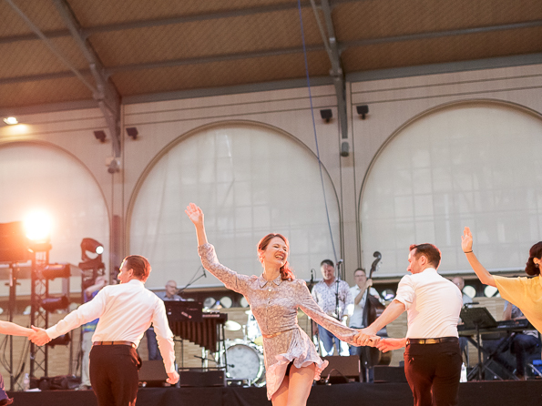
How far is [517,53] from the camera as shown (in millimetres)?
15639

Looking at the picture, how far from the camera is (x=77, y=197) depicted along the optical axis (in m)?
16.5

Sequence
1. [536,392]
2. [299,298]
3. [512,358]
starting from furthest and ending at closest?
[512,358] → [536,392] → [299,298]

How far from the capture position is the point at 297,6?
47.5ft

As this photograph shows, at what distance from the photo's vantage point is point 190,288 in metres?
15.5

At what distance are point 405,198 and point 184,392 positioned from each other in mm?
8129

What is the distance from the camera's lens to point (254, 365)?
11.3m

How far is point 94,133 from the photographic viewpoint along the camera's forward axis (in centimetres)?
1652

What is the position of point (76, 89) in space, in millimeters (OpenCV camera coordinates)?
(-3817, -2219, 16459)

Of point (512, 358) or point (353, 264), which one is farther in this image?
point (353, 264)

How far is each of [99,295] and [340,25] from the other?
1077 centimetres

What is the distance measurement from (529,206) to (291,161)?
4.32 meters

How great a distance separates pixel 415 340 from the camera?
16.4 feet

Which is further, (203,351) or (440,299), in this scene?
(203,351)

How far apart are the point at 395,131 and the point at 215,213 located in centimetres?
369

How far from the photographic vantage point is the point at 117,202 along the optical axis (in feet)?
53.3

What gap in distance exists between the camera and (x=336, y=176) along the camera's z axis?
15743 mm

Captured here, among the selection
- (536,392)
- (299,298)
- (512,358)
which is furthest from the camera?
(512,358)

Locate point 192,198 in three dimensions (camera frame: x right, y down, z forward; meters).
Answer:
(-1.52, -0.07, 16.20)

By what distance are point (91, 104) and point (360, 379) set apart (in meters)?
9.74

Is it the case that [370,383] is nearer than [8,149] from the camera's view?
Yes

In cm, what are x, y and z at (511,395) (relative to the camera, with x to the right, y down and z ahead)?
(216, 174, 774)

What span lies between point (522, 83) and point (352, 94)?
3.03m
